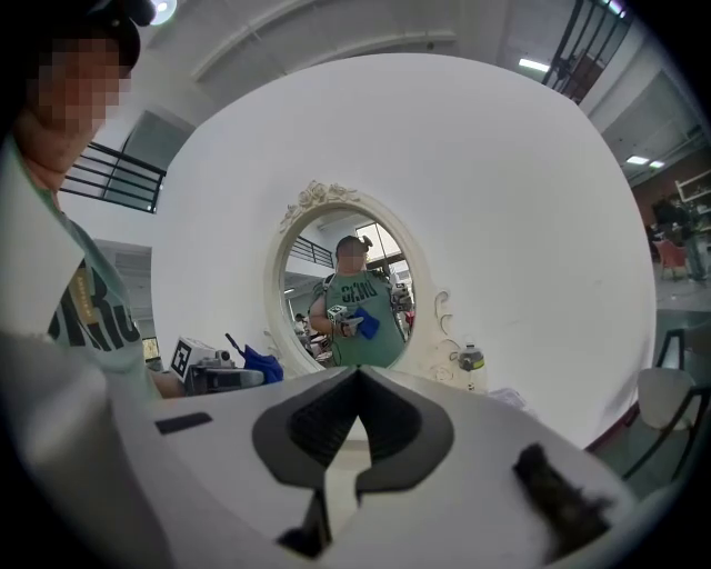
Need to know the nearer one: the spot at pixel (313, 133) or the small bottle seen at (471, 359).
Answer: The small bottle seen at (471, 359)
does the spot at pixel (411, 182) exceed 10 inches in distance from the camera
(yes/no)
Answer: Yes
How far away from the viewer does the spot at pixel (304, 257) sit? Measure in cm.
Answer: 54.7 centimeters
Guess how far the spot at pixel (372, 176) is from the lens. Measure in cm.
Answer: 44.0 centimeters
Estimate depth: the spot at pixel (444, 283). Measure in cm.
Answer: 39.5 centimeters
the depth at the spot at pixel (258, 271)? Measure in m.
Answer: 0.551 meters
